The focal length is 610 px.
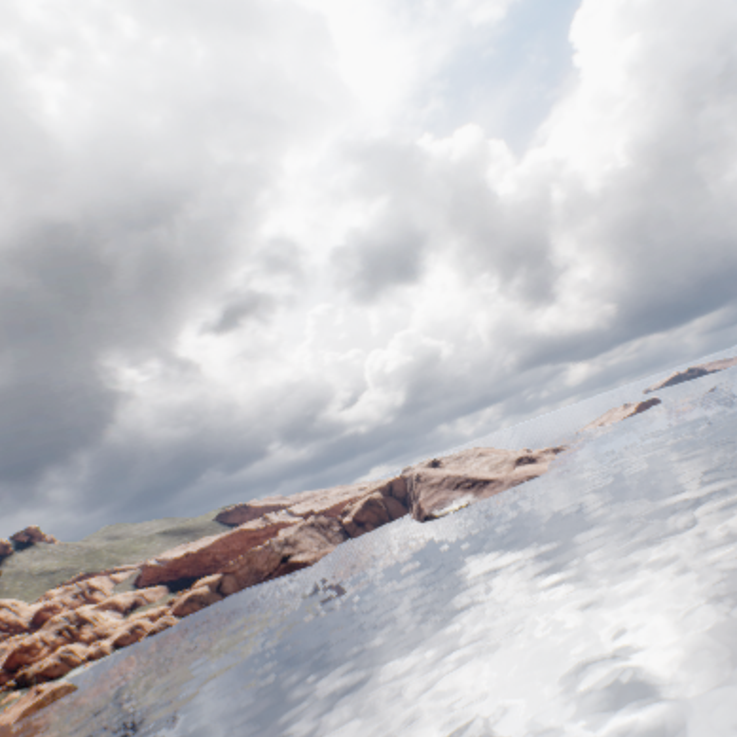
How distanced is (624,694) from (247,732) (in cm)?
3126

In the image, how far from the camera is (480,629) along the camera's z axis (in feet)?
166

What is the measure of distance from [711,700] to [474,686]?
16453mm

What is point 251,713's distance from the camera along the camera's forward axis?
175 feet

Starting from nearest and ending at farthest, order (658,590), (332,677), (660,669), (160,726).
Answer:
(660,669), (658,590), (332,677), (160,726)

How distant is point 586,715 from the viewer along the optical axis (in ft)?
102

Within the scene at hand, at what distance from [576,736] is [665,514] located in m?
39.0

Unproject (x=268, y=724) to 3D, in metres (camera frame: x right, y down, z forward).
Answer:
(-7.54, 28.29, 49.09)

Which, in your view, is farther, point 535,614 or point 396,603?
point 396,603

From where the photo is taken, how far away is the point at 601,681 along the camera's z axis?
111 ft

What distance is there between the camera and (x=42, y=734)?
76155 millimetres

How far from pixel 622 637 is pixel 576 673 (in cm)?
458

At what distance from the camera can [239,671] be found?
224 feet

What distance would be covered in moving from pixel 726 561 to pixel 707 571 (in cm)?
182

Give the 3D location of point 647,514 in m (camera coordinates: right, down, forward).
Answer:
(31.69, 16.69, 65.21)

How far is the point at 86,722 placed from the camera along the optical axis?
240ft

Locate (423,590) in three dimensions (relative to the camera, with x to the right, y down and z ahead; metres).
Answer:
(6.97, 26.50, 71.52)

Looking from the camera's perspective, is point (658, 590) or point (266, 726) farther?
point (266, 726)

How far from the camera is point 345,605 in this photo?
79771mm

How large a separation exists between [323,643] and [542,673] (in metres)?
33.8

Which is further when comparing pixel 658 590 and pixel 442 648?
pixel 442 648

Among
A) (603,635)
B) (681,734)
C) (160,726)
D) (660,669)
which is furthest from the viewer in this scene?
(160,726)

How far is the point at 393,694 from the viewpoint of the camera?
44.7 metres
